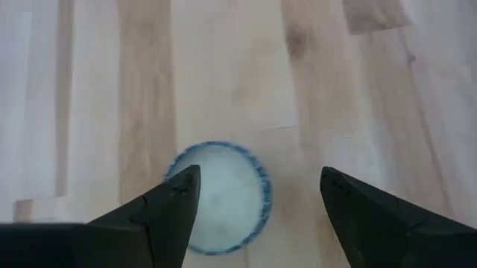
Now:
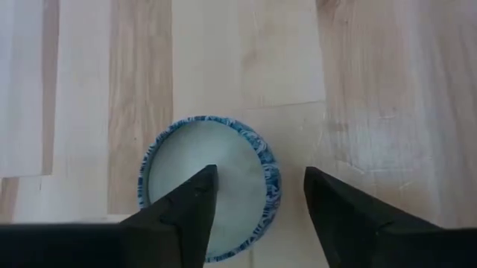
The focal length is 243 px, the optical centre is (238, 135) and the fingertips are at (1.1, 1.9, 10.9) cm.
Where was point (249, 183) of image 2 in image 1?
[247, 193]
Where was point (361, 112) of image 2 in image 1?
[325, 134]
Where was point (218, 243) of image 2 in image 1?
[223, 238]
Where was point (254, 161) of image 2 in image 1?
[252, 176]
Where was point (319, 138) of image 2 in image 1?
[296, 154]
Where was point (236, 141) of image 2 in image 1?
[239, 160]
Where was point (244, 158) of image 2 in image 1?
[244, 174]
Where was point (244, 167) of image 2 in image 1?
[244, 181]
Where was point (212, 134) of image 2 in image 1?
[220, 155]
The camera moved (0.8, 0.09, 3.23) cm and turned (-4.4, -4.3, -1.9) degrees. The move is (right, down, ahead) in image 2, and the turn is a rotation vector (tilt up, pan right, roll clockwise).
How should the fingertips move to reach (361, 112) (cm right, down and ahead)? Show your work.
Same point in image 1: (325, 134)
Lens distortion: small
Corrected for the turn = (325, 134) rotated by (4.4, 4.3, 1.9) degrees = (347, 118)
Disparity in x = 347 - 361 = -14 px
Pixels from centre = 347 - 238 = 109 px
Depth = (focal length * move right - pixels from centre * move ahead) / disparity = (243 * 0.8 - 109 * 3.23) / (-14) = (194.4 - 352.07) / (-14) = -157.67 / (-14) = 11.3 cm
Right of the camera = (x - centre x) * depth / focal length = (361 - 238) * 11.3 / 243 = 5.7 cm
Down from the camera = (y - centre y) * depth / focal length = (112 - 135) * 11.3 / 243 = -1.1 cm
Offset = (right, down, depth) - fingertips = (5.7, -1.1, 11.3) - (1.1, 1.9, 10.9) = (4.6, -3.0, 0.4) cm
Between the fingers? no
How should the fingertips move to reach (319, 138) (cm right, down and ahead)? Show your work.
Same point in image 1: (296, 154)
Lens distortion: small
Corrected for the turn = (296, 154) rotated by (4.4, 4.3, 1.9) degrees = (315, 138)
Disparity in x = 315 - 319 = -4 px, too small to triangulate
Depth: about 12.3 cm
Right of the camera = (x - centre x) * depth / focal length = (319 - 238) * 12.3 / 243 = 4.1 cm
Down from the camera = (y - centre y) * depth / focal length = (138 - 135) * 12.3 / 243 = 0.2 cm
Offset = (right, down, depth) - fingertips = (4.1, 0.2, 12.3) - (1.1, 1.9, 10.9) = (3.0, -1.7, 1.4) cm
Between the fingers? no
